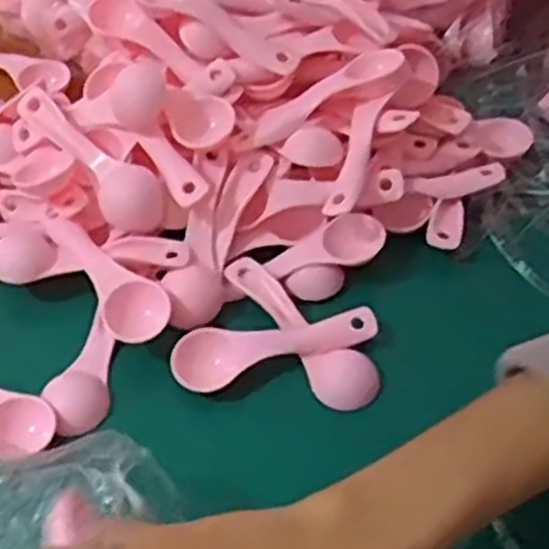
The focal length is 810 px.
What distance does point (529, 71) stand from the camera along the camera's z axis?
1.832ft

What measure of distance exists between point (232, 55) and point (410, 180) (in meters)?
0.131

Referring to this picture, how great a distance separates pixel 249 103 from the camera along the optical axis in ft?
1.664

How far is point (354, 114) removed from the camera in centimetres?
48.6

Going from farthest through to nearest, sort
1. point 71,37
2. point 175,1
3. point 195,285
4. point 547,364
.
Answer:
point 71,37 → point 175,1 → point 195,285 → point 547,364

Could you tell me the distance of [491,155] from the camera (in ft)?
1.724

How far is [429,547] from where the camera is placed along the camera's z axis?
0.946 feet

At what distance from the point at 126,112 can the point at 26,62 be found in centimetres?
15.8

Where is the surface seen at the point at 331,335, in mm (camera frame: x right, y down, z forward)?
(31, 34, 444)

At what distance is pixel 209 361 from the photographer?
0.433 m

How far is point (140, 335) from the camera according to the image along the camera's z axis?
43.2 cm

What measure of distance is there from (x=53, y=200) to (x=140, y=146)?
59 millimetres

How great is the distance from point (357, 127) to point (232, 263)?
0.355 feet

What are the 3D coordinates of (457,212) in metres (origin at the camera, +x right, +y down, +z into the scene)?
(0.109, -0.036, 0.490)

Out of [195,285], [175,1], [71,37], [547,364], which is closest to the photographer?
[547,364]

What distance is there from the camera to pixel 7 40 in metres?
0.612

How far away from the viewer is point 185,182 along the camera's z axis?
464 mm

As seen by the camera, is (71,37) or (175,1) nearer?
(175,1)

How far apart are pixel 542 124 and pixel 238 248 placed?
0.227 meters

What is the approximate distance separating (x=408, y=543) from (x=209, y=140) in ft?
0.889

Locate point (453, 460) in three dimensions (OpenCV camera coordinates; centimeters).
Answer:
(6.8, 7.1, 30.4)

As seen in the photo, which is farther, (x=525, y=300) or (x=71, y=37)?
(x=71, y=37)
